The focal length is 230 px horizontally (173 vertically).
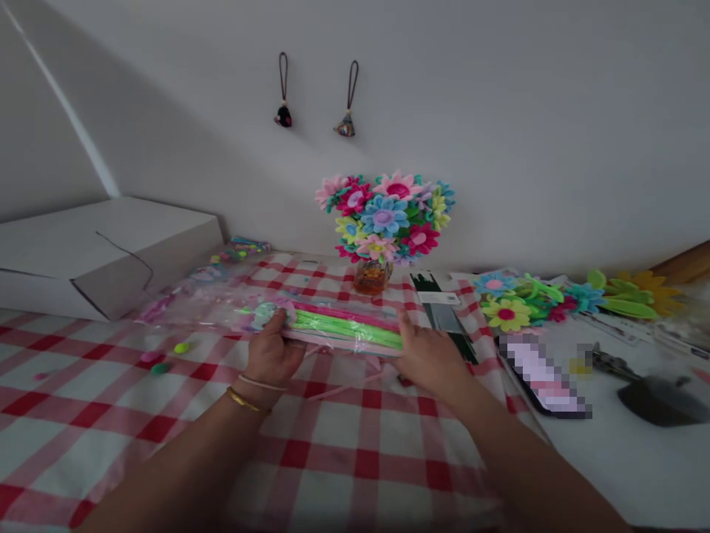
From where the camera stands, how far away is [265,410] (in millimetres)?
257

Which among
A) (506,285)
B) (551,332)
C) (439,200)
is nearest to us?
(439,200)

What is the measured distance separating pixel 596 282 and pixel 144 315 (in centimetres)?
105.7

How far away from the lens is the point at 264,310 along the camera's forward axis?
1.145 feet

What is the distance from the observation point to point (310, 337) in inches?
12.33

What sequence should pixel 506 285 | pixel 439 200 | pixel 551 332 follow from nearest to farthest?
1. pixel 439 200
2. pixel 506 285
3. pixel 551 332

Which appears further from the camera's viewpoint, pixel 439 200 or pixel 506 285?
pixel 506 285

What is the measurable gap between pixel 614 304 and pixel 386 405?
70.7 centimetres

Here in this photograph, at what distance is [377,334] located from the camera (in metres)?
0.31

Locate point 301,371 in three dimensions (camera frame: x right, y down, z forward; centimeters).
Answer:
(-8.6, 22.2, 37.0)

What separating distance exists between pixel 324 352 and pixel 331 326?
0.425 ft

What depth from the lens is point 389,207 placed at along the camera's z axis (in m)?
0.36

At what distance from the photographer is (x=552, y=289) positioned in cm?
44.7

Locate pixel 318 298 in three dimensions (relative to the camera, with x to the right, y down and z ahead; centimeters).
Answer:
(-8.5, 9.9, 53.9)

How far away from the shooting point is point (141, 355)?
0.36m

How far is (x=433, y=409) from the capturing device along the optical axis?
33.1 centimetres

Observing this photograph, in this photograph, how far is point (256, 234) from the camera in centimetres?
69.5

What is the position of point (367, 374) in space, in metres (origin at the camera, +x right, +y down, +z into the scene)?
(0.020, 0.234, 0.376)

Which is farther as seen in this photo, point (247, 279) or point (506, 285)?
point (247, 279)

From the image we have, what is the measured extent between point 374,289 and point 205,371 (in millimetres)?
360

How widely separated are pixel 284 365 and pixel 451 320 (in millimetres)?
389

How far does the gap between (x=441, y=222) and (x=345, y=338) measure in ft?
0.98
